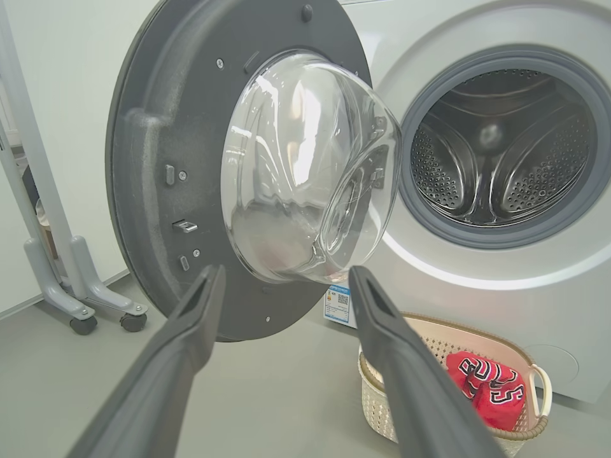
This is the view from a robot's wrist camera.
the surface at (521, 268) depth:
21.1 in
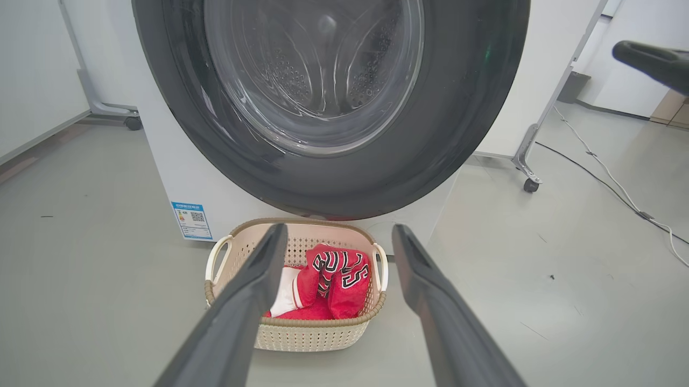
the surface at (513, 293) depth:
22.5 in
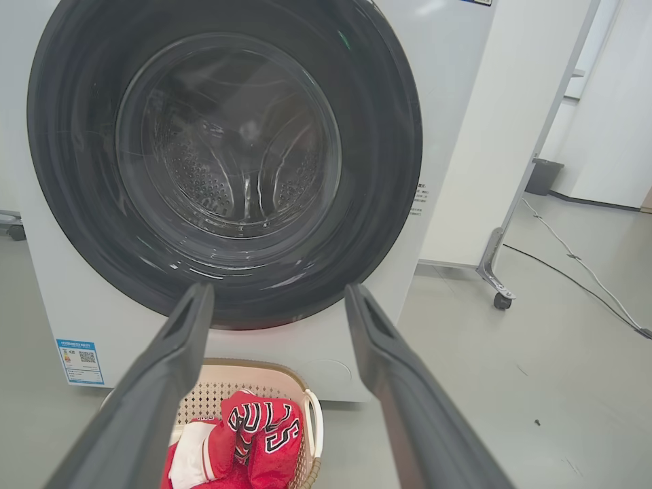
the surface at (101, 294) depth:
17.1 in
